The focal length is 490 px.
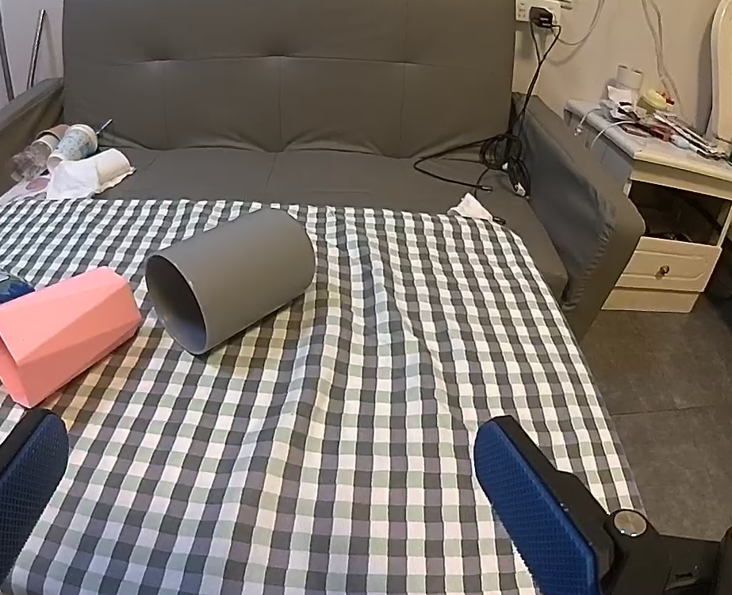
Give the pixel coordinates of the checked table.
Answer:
(354,455)

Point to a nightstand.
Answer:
(679, 193)

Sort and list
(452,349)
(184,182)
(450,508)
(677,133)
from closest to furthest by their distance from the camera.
(450,508) → (452,349) → (184,182) → (677,133)

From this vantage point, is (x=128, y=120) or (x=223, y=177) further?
(x=128, y=120)

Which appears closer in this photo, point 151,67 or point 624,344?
point 151,67

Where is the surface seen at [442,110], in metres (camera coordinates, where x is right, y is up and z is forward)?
(0.200, 0.448, 1.128)

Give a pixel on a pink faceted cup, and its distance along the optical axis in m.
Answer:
(60,324), 0.243 m

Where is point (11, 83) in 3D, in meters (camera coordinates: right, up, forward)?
(-0.972, 0.607, 1.011)

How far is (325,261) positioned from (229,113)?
864mm

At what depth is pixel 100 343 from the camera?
0.890ft

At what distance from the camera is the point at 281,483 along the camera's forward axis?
0.241 m

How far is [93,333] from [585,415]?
0.320 meters

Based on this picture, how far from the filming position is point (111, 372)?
0.285 m

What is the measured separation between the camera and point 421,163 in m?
1.134

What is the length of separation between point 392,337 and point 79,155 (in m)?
0.991

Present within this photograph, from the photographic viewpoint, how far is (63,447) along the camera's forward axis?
0.093 meters

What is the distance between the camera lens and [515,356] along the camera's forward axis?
342mm

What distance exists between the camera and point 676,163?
0.965 metres

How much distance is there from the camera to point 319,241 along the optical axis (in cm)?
42.6

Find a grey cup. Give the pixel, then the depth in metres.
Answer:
(232,285), 0.291 metres

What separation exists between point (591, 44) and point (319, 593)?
145.0 cm
